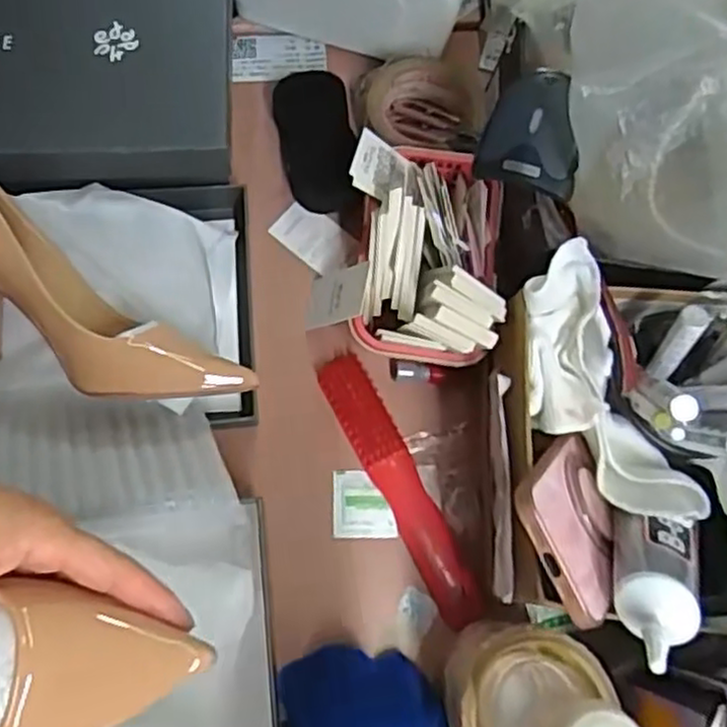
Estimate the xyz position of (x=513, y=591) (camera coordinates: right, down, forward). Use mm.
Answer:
(83, 126, 455)

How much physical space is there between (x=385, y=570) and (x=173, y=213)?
283 mm

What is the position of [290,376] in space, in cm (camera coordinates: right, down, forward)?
(-5.6, 0.8, 54.6)

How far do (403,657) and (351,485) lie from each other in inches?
4.31

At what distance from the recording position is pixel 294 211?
0.58 metres

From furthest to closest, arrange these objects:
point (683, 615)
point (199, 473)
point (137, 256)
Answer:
1. point (137, 256)
2. point (199, 473)
3. point (683, 615)

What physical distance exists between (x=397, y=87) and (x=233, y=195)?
17.1 centimetres

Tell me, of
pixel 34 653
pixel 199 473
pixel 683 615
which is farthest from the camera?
pixel 199 473

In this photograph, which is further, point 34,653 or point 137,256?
point 137,256

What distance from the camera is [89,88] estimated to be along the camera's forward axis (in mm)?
495

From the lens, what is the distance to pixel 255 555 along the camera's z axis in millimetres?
477

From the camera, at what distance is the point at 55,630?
0.32 metres

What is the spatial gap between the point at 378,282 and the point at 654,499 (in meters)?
0.21

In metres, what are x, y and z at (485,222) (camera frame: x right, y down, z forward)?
(0.089, -0.106, 0.536)

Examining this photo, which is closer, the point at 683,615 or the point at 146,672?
the point at 146,672

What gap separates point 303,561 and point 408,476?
9.2cm

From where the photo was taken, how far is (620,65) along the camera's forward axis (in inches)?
14.49

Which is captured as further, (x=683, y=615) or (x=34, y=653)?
(x=683, y=615)

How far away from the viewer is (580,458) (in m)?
0.47

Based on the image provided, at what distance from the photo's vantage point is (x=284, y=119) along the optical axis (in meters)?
0.58

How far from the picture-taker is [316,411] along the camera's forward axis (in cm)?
54.2

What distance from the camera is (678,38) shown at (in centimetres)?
34.4

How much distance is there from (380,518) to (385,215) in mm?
210
